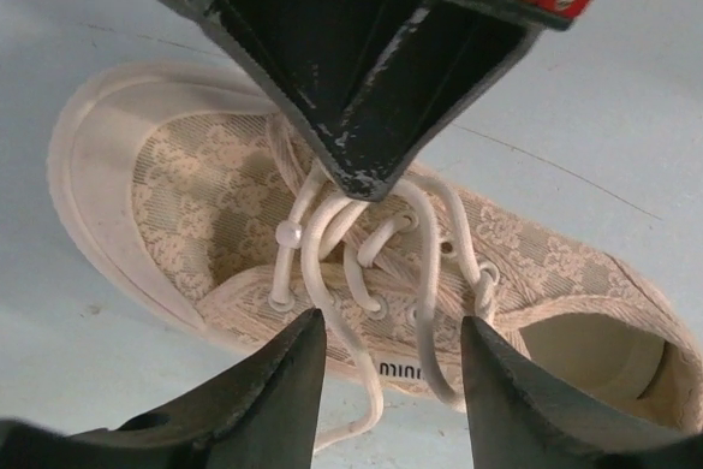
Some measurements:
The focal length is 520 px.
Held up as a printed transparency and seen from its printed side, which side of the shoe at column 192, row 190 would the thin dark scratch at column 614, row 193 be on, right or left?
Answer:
Right
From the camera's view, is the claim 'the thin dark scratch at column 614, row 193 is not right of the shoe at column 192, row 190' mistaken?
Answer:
Yes
